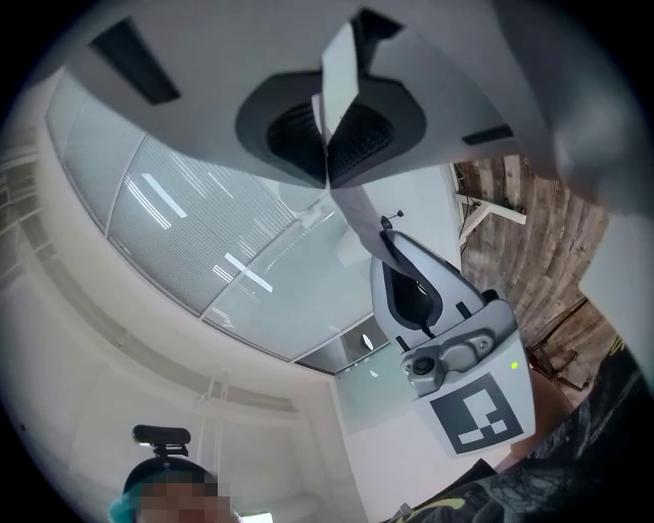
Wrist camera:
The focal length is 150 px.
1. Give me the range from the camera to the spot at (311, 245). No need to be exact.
84 centimeters.
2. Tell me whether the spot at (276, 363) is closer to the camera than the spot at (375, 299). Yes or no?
no
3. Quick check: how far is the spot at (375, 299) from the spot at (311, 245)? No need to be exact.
I get 72 centimeters.
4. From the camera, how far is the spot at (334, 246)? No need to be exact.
The depth is 87 centimeters.
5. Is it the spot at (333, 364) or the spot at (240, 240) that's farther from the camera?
It's the spot at (333, 364).
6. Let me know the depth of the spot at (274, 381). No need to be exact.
Somewhere near 146 centimeters.
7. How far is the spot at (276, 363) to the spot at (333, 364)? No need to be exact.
I get 70 centimeters.
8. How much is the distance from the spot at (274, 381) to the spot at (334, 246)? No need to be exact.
169 centimeters
